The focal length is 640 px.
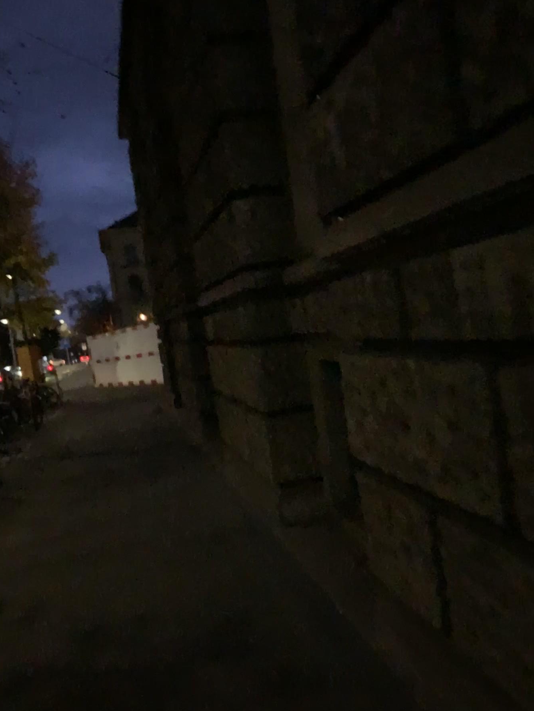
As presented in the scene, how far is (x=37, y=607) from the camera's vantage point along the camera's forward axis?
12.4ft

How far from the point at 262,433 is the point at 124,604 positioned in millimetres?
1450

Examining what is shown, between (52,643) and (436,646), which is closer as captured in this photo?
(436,646)

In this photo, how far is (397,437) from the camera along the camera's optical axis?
2286 mm

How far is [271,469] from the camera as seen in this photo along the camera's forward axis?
14.5 ft

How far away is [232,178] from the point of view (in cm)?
431

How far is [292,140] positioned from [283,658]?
3.21 meters

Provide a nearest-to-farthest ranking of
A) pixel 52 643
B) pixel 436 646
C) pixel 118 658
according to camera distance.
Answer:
pixel 436 646 → pixel 118 658 → pixel 52 643

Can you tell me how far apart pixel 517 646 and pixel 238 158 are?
3.43 m

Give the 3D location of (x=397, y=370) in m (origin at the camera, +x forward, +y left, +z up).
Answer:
(2.22, -0.45, -0.05)

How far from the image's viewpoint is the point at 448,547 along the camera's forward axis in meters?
2.02

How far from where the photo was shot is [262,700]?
2504mm

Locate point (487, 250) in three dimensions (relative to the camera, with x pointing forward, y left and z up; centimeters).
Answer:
(158, -54, 26)

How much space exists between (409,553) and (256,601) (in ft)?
4.33

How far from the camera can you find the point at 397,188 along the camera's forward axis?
196 cm

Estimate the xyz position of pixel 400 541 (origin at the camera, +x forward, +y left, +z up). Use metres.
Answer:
(2.39, -0.50, -0.69)

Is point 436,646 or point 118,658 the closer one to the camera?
point 436,646

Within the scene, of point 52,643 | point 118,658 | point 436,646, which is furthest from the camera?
point 52,643

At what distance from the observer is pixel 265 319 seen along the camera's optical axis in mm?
4472

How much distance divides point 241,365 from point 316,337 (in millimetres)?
1024

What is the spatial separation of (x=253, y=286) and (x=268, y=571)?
1917 mm

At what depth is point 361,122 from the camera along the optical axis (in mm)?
2114
